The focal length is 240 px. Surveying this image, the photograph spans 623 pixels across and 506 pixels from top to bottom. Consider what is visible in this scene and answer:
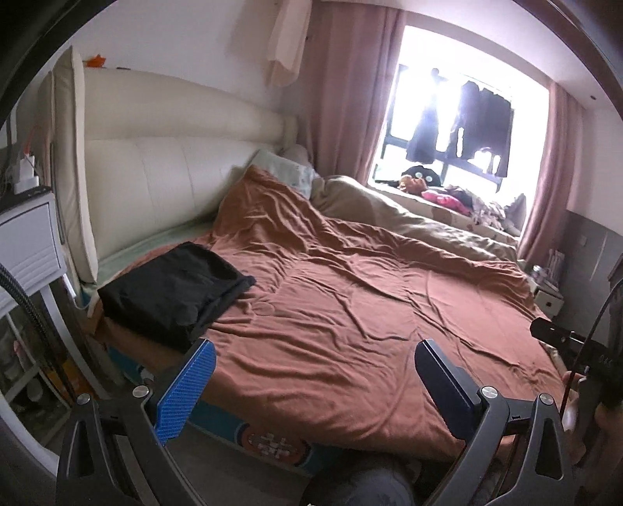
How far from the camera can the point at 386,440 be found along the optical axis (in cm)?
30.0

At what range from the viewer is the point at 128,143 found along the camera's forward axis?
0.523 meters

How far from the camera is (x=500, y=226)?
1691mm

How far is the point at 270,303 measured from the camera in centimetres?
59.2

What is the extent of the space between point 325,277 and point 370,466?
0.578 m

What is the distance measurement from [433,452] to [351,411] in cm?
17.0

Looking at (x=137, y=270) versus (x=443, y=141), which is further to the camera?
(x=443, y=141)

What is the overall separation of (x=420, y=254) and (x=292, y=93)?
4.783 feet

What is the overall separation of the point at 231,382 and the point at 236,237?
62.0cm

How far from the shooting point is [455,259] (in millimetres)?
996

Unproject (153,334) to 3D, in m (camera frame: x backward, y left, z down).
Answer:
(-0.367, 0.304, 0.129)

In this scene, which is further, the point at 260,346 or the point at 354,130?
the point at 354,130

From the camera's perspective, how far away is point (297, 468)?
0.429m

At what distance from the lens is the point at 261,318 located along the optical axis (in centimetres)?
53.3

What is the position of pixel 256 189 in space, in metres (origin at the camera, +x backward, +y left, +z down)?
(-1.044, 0.264, -0.359)

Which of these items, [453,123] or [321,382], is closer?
[321,382]

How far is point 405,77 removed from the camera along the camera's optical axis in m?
1.538
